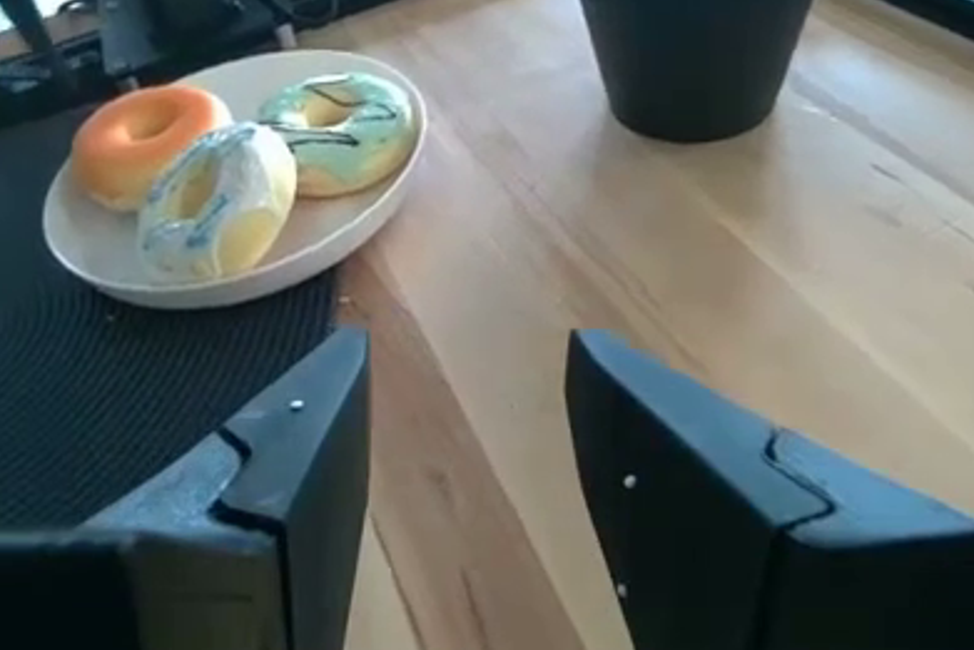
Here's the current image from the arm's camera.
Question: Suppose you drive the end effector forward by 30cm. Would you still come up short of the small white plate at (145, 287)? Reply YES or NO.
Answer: NO

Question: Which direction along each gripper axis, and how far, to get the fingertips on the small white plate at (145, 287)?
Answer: Left by 11.9cm, down by 8.9cm and forward by 21.1cm

